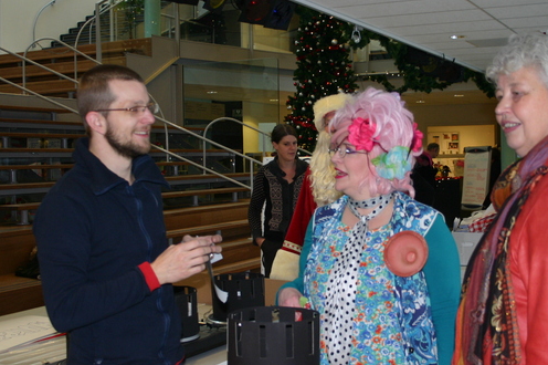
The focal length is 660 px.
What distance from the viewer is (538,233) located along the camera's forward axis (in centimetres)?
127

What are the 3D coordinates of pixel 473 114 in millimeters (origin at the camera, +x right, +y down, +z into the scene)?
(5250, -1789, 17155)

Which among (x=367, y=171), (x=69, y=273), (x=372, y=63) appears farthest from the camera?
(x=372, y=63)

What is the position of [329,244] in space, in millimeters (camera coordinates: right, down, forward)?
(159, 178, 1883)

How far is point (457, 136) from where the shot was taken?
1729 centimetres

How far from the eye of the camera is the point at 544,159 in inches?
53.6

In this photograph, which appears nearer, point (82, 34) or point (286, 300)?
point (286, 300)

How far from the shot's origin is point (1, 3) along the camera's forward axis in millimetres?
11136

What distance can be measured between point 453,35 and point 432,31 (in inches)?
16.4

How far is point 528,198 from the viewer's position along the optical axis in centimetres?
133

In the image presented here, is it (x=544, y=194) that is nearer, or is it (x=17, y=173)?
(x=544, y=194)

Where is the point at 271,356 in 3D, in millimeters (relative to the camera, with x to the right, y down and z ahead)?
(-5, 363, 1387)

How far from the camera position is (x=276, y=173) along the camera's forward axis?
183 inches

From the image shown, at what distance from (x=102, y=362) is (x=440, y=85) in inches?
381

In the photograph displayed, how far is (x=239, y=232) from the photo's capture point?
785 centimetres

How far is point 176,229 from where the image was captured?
7119mm

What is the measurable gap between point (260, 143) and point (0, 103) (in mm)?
3765

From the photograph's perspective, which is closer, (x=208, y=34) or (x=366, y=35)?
(x=366, y=35)

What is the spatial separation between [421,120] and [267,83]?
27.8 ft

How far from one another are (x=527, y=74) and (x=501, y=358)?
629mm

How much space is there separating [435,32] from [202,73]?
4119mm

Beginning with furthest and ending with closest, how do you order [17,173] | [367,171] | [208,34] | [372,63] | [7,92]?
[372,63] > [208,34] > [7,92] > [17,173] > [367,171]

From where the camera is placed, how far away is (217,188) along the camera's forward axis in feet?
28.6
